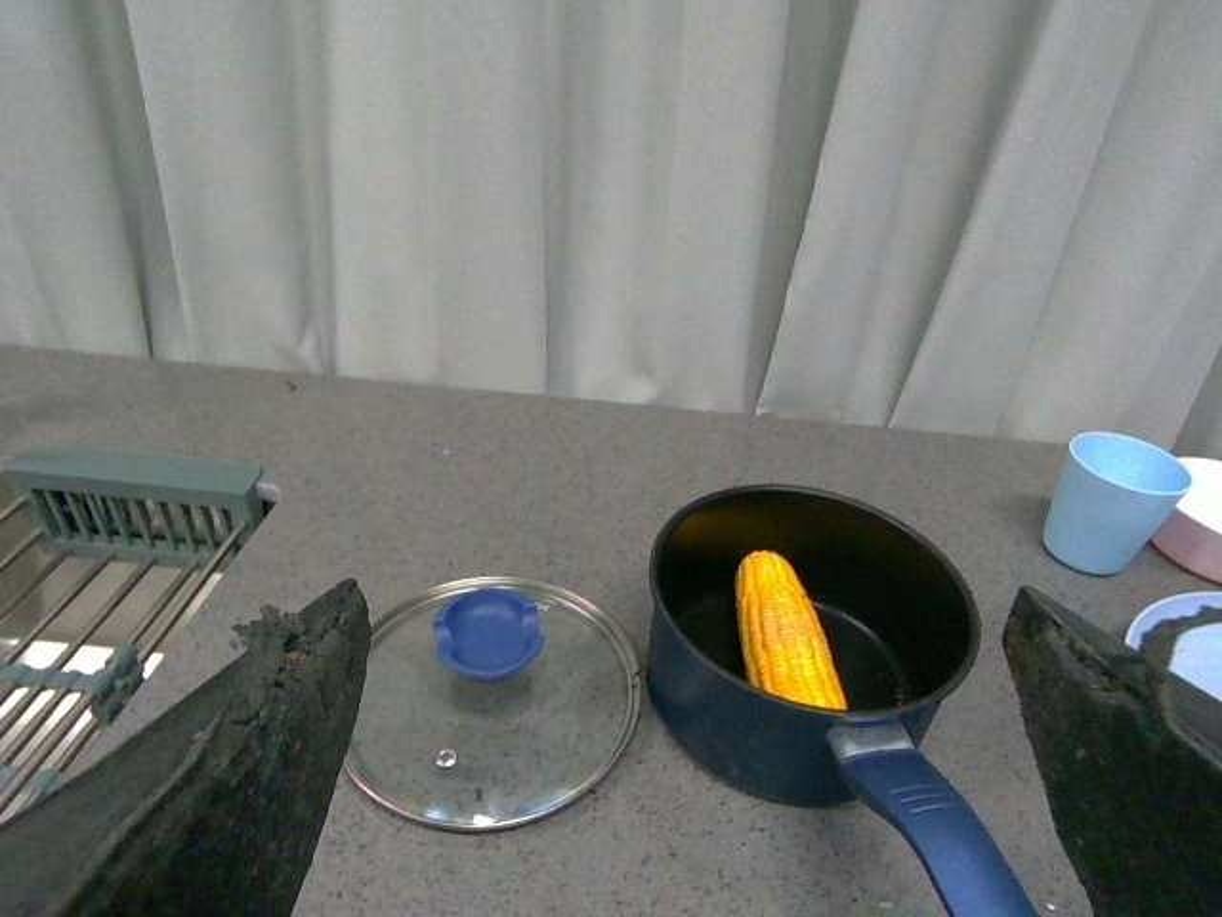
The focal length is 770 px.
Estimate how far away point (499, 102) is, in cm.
57.4
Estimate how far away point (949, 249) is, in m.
0.625
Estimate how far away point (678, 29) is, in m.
0.546
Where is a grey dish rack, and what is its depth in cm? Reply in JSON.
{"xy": [117, 539], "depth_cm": 62.6}
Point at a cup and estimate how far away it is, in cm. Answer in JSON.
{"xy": [1121, 486], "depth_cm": 50.7}
